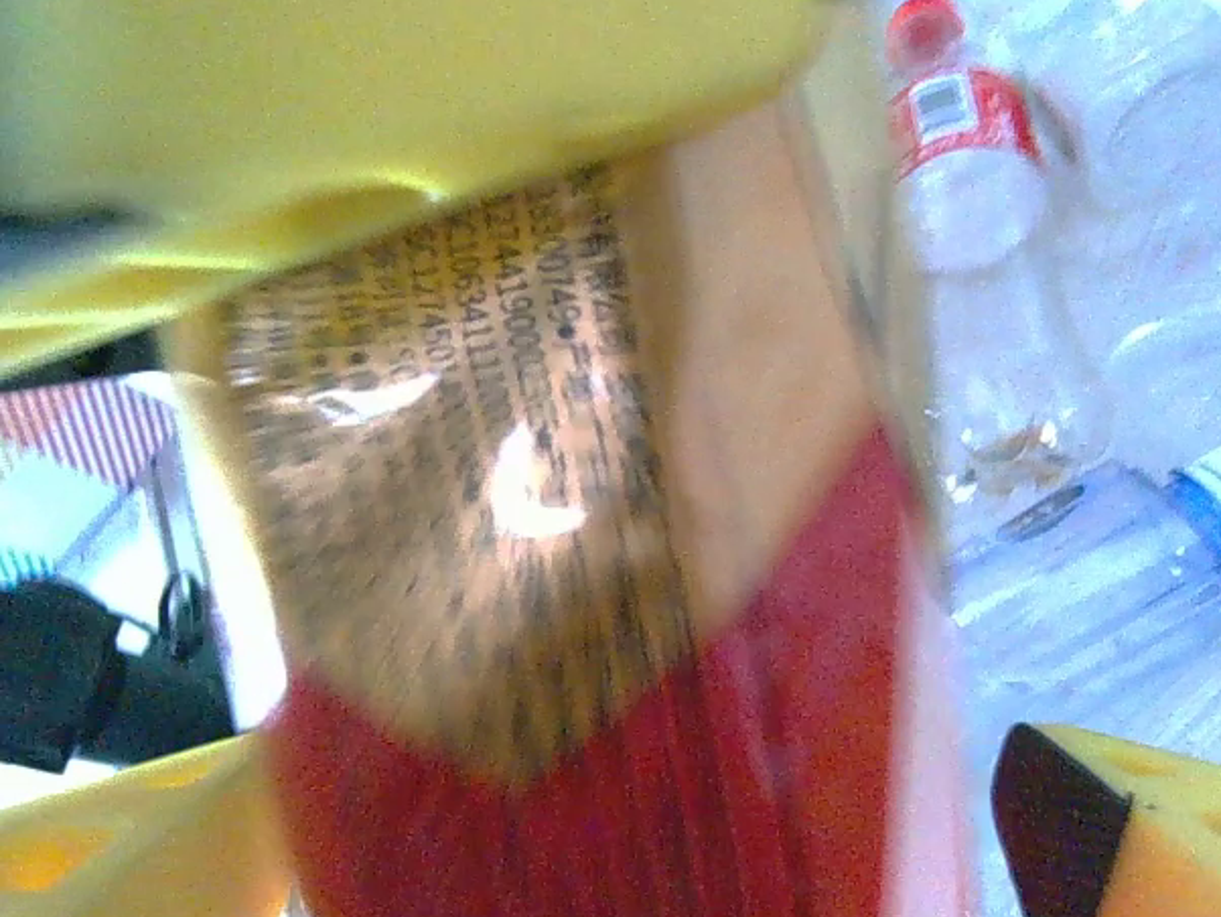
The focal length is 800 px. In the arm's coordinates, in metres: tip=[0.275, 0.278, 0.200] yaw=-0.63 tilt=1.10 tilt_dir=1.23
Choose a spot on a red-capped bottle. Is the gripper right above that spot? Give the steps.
Red-capped bottle: at (964, 163)
Where the gripper would land: (951, 878)
Offset right in the image ≈ 0.058 m
Offset up in the image ≈ 0.221 m
Image right, in the arm's axes = (cos(yaw), sin(yaw)) = (cos(-0.63), sin(-0.63)) = (0.808, -0.589)
Image up, in the arm's axes = (-sin(yaw), cos(yaw)) = (0.589, 0.808)
Move = offset right * image right + offset up * image up = 0.058 * (0.808, -0.589) + 0.221 * (0.589, 0.808) = (0.177, 0.144) m
Target = tip + move = (0.275, 0.278) + (0.177, 0.144) = (0.452, 0.422) m
Distance to move = sqrt(0.177^2 + 0.144^2) = 0.228 m
Lined up (within 0.02 m)? 0.228 >= 0.02, so no
